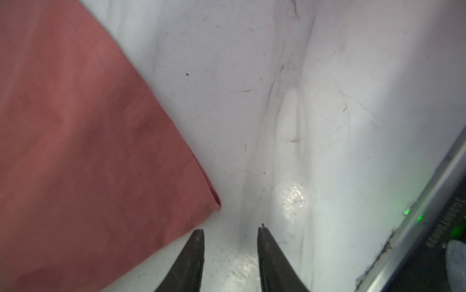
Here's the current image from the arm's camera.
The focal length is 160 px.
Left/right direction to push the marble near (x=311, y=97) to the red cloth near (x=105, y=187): left.
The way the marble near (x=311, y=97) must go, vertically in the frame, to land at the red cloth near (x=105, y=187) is down.
